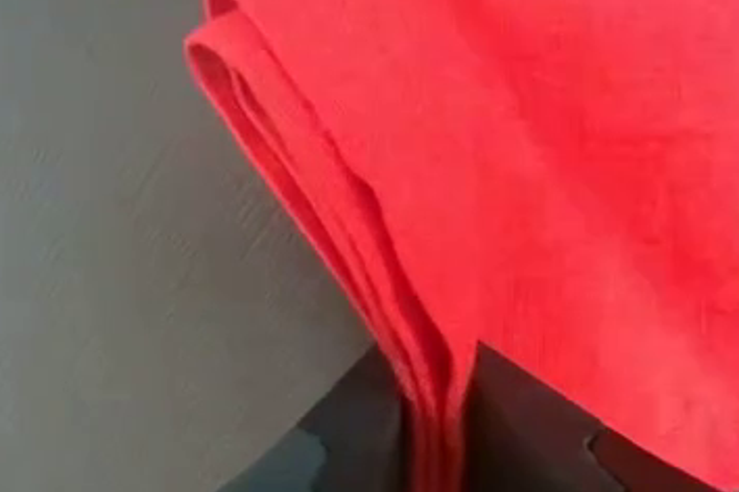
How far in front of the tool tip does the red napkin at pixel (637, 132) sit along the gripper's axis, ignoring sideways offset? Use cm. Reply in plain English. Only counting the approach direction, the red napkin is forward of the fingertip plane by 1.9 centimetres.
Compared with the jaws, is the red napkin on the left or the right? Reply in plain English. Relative to the end effector, the red napkin falls on the right.
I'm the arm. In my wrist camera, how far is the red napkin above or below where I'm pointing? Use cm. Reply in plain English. To line the gripper up with the red napkin in its own frame, it must move 3.8 centimetres up.
